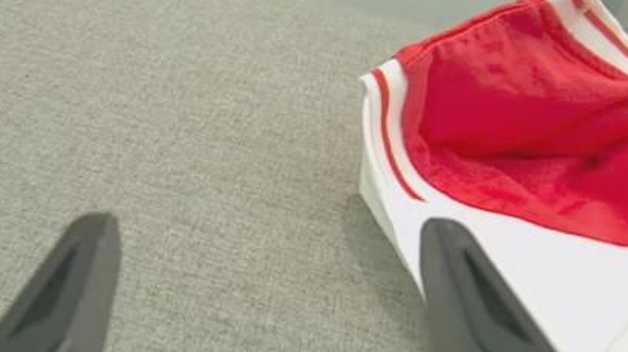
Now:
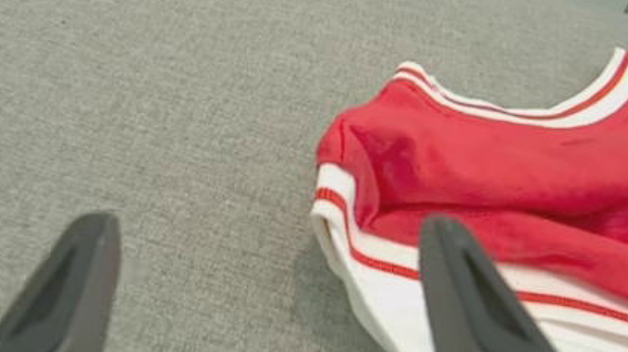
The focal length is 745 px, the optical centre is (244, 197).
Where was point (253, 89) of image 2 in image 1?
[197, 132]
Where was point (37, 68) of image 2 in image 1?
[1, 117]
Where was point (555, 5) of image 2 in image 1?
hidden
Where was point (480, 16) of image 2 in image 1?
hidden
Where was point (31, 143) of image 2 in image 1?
out of view
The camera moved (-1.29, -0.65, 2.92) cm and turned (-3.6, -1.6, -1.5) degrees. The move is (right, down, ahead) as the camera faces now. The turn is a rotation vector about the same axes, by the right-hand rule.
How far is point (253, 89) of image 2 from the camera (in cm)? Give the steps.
In image 1: (197, 132)
Lens distortion: small
Corrected for the turn = (197, 132) rotated by (3.6, 1.6, 1.5) degrees = (220, 84)
Disparity in x = 220 − 253 = -33 px
Pixels from centre = 220 − 244 = -24 px
Depth = (focal length × move right − pixels from centre × move ahead) / disparity = (745 × (-1.29) − (-24) × 2.92) / (-33) = (-961.05 − (-70.08)) / (-33) = -890.97 / (-33) = 27.0 cm
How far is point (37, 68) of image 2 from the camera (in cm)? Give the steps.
In image 1: (1, 117)
Lens distortion: small
Corrected for the turn = (1, 117) rotated by (3.6, 1.6, 1.5) degrees = (25, 64)
Disparity in x = 25 − 37 = -12 px
Pixels from centre = 25 − 244 = -219 px
Depth = (focal length × move right − pixels from centre × move ahead) / disparity = (745 × (-1.29) − (-219) × 2.92) / (-12) = (-961.05 − (-639.48)) / (-12) = -321.57 / (-12) = 26.8 cm
